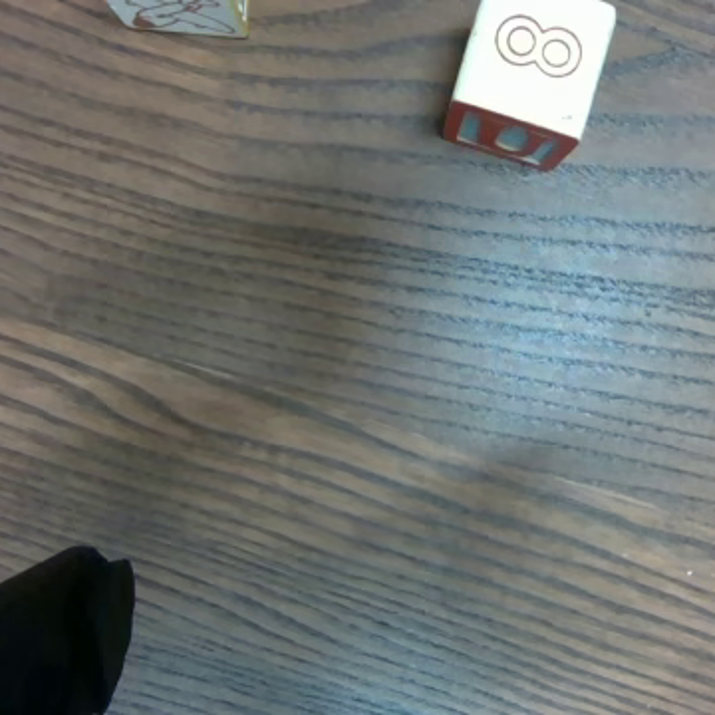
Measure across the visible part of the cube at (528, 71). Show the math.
Actual span ≈ 2.9 cm
Edge pixels: (465, 52), (594, 92)
Apparent span = √((594 - 465)² + (92 - 52)²) = 135 px
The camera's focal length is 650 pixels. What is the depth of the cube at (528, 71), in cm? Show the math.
Distance from the camera = focal length × actual span / apparent span = 650 × 2.9 / 135 = 14.0 cm
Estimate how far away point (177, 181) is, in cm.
16.7
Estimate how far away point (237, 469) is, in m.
0.170
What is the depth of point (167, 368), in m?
0.168
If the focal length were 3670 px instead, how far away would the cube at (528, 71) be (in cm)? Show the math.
Distance from the camera = focal length × actual span / apparent span = 3670 × 2.9 / 135 = 78.8 cm
